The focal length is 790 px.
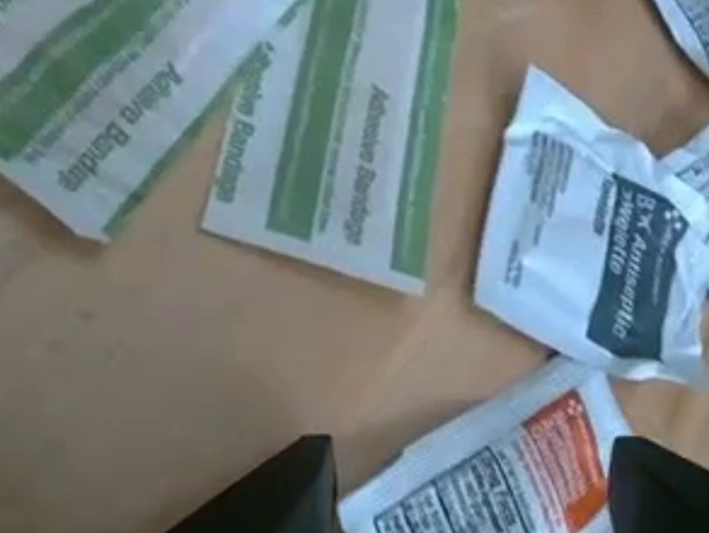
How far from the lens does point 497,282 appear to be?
139mm

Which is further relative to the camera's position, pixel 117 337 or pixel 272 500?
pixel 117 337

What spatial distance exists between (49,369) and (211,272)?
2.6 centimetres

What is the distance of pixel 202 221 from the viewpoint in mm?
116

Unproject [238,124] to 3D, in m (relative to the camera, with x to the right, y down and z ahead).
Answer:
(-0.017, -0.021, 0.121)

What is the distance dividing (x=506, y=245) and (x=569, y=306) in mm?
17

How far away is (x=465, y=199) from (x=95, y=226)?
64 millimetres

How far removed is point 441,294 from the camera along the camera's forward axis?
13.4 centimetres

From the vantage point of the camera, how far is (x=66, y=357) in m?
0.103

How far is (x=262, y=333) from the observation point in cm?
11.7

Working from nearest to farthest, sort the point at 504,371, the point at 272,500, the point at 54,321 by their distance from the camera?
1. the point at 272,500
2. the point at 54,321
3. the point at 504,371

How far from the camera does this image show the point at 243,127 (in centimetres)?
12.2

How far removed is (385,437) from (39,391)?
0.051m

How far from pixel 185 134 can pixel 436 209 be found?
0.147ft

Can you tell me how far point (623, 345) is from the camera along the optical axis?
0.146 metres

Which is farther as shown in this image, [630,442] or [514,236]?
[514,236]

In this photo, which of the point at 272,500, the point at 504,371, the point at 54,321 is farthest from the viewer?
the point at 504,371

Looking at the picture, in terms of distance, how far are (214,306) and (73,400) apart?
0.023 m

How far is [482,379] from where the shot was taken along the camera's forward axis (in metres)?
0.133

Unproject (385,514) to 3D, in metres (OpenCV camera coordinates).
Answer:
(0.005, 0.037, 0.115)

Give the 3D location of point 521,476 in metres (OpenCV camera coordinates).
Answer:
(0.028, 0.035, 0.127)

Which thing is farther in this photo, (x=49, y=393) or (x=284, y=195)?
(x=284, y=195)

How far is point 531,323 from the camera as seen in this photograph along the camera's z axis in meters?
0.140
